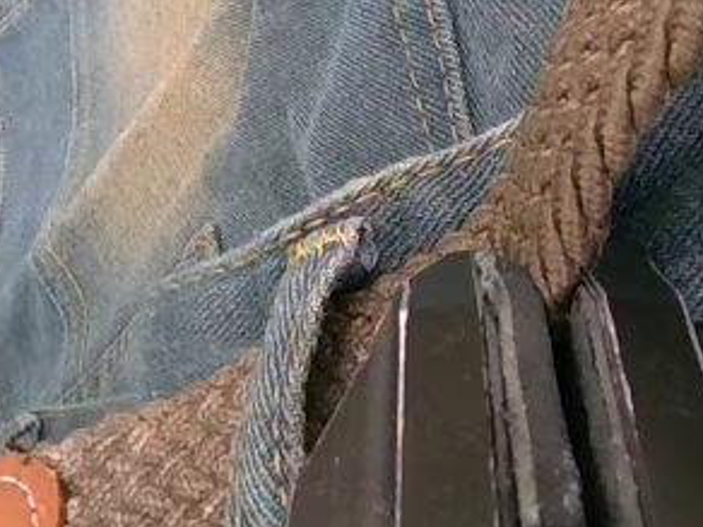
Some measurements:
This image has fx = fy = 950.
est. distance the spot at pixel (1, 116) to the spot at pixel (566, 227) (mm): 366
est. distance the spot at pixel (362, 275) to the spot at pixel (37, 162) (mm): 270
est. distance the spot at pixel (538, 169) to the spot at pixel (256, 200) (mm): 111
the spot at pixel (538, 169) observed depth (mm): 84
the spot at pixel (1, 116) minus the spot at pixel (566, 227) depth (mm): 324
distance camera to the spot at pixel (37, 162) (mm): 358
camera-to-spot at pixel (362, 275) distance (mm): 116
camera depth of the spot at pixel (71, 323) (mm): 278
